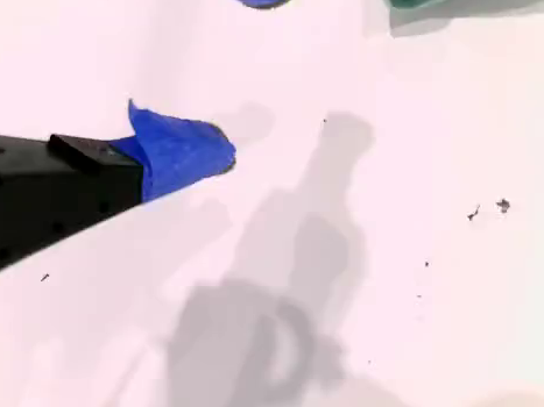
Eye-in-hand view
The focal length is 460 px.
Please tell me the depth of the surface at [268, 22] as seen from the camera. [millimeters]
Approx. 158 millimeters.
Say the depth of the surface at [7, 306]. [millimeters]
Approx. 197 millimeters.
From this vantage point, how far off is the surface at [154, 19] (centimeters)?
Approx. 17.6 centimeters.
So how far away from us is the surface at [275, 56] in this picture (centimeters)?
Approx. 15.6 centimeters.
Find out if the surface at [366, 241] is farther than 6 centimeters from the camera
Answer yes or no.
Yes.
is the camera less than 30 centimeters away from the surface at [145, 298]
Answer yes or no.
Yes.
